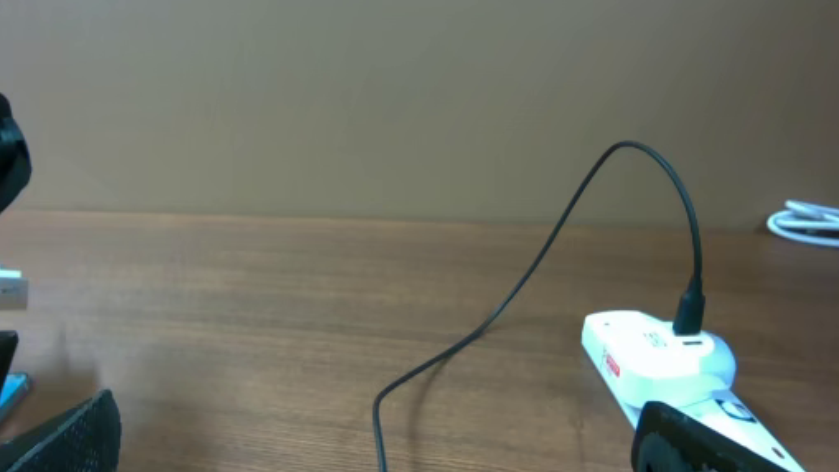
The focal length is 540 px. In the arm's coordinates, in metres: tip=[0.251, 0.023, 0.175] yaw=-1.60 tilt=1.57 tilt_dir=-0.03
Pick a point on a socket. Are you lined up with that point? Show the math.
Socket: at (661, 367)
Going straight down, the gripper lands: below the picture
Offset right in the picture ~ 0.156 m
Offset up in the picture ~ 0.174 m
Picture right, in the arm's axes = (cos(yaw), sin(yaw)) = (cos(-1.60), sin(-1.60)) = (-0.029, -1.000)
Picture up, in the arm's axes = (-sin(yaw), cos(yaw)) = (1.000, -0.029)
Move = offset right * picture right + offset up * picture up = 0.156 * (-0.029, -1.000) + 0.174 * (1.000, -0.029) = (0.169, -0.161) m
Target = tip + move = (0.251, 0.023) + (0.169, -0.161) = (0.420, -0.138) m
Length of the move = sqrt(0.169**2 + (-0.161)**2) = 0.233 m
Lined up (within 0.02 m)? 0.233 >= 0.02, so no
